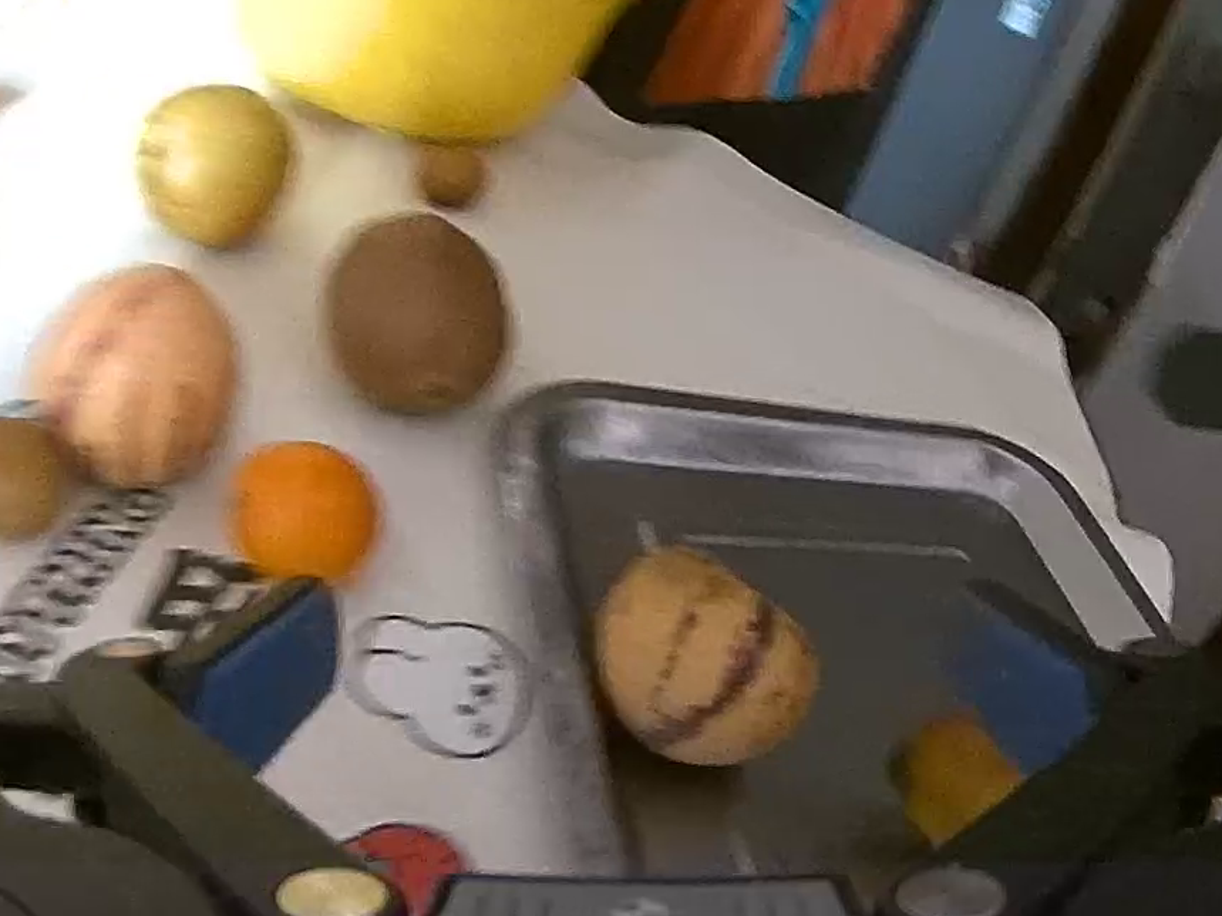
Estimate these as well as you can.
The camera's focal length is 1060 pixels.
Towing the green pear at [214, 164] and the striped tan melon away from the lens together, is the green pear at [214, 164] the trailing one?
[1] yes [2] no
2
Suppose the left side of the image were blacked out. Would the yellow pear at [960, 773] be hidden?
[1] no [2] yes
1
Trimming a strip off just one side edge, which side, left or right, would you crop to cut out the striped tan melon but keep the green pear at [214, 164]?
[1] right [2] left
1
